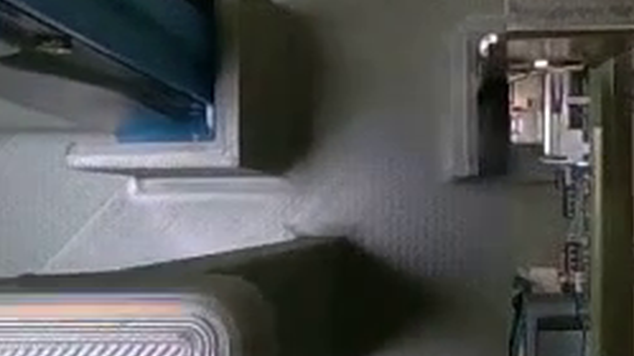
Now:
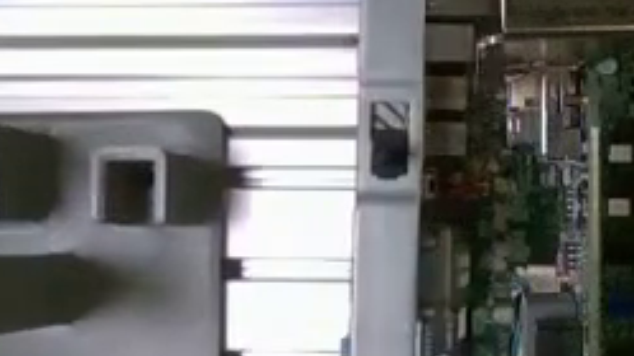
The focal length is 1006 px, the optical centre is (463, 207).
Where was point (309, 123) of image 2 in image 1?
out of view
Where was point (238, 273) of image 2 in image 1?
out of view
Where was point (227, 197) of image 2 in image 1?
out of view
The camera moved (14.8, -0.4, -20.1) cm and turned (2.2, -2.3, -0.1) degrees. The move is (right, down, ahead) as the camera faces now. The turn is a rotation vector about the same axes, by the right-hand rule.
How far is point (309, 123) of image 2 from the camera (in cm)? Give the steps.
Match in image 1: out of view, so can't triangulate
Estimated depth ≈ 42.3 cm
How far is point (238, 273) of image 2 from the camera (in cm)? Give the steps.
Match in image 1: out of view, so can't triangulate
Estimated depth ≈ 42.3 cm
